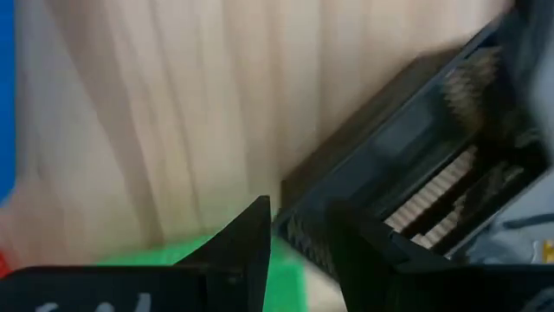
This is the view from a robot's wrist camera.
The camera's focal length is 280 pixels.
Give the two-axis move, ignoring depth, that centers the gripper on the green basket at 286,289. Report lengths in cm. Positive means right and up.
Answer:
(-0.4, -10.0)
